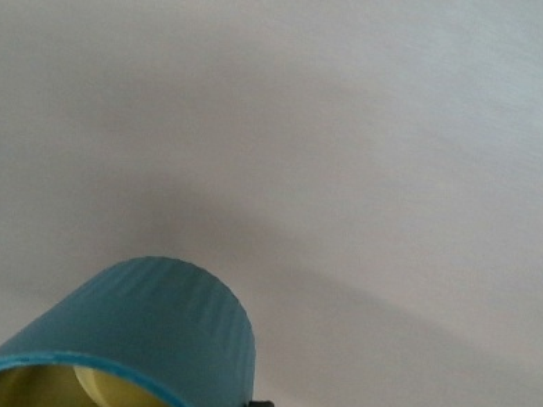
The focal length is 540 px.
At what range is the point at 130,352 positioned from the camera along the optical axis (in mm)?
129

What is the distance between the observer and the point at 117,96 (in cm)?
27.7

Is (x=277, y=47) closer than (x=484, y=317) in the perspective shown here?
Yes

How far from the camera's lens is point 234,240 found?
0.945 feet

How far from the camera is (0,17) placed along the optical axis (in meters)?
0.274

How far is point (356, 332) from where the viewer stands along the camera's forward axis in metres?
0.293

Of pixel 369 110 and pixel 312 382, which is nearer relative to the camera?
pixel 369 110

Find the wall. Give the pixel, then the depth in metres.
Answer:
(441, 177), 0.267 metres

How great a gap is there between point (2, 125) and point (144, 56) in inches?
3.47

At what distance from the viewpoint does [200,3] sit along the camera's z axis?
0.857 ft

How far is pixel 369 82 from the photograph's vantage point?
261mm

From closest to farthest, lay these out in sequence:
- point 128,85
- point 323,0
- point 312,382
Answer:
point 323,0 < point 128,85 < point 312,382

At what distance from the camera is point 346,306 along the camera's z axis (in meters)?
0.290

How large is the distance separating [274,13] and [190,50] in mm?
45

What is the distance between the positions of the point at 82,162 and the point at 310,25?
13.8cm

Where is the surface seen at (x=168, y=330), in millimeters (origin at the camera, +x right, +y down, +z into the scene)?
(-29, 35, 147)

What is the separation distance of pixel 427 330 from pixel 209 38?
0.189 m

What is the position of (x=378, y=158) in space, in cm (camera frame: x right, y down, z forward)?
(5.4, -2.2, 26.9)
